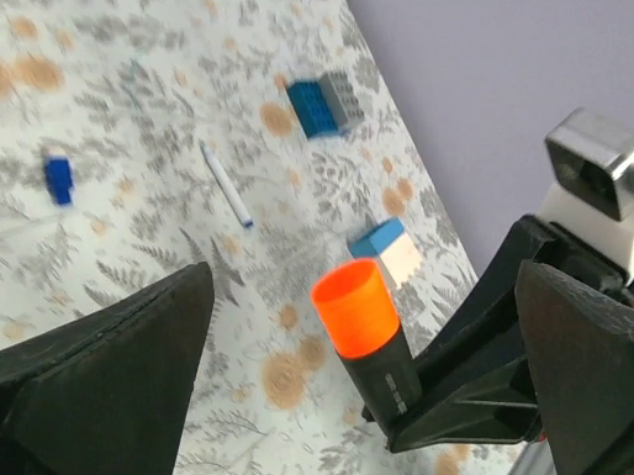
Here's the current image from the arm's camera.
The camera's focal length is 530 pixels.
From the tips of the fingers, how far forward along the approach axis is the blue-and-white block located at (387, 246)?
25.1 cm
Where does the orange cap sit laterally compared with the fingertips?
left: 0.6 cm
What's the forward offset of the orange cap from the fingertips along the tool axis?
1.5 cm
